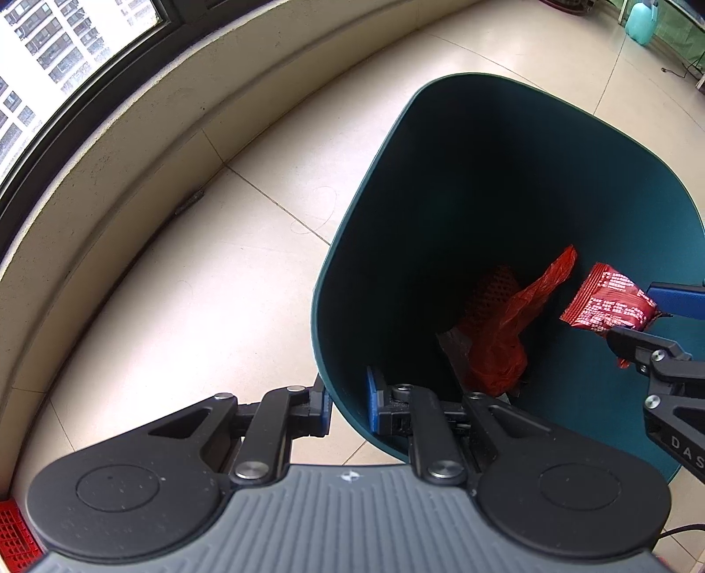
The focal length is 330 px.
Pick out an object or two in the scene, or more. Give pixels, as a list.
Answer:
- crumpled red plastic bag (507,335)

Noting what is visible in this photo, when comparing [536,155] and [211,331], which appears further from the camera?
[211,331]

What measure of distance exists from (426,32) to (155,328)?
0.865 m

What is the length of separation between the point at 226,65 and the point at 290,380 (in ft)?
1.617

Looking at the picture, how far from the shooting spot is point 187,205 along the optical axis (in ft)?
1.656

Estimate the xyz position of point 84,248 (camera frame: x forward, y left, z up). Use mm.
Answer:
(394, 433, 77)

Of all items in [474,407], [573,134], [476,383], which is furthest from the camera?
[476,383]

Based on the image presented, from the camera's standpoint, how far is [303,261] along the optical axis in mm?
462

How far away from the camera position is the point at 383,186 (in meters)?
0.156

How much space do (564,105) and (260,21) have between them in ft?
1.636

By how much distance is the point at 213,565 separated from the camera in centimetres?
3.5

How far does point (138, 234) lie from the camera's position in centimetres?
47.0

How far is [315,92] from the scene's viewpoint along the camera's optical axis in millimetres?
561

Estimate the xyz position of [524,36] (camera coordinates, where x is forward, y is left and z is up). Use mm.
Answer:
(607, -462, 714)

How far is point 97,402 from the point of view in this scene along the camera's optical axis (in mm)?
424

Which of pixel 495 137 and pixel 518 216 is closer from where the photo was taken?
pixel 495 137

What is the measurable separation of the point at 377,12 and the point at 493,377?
2.410 ft

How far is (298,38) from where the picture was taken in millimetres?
458
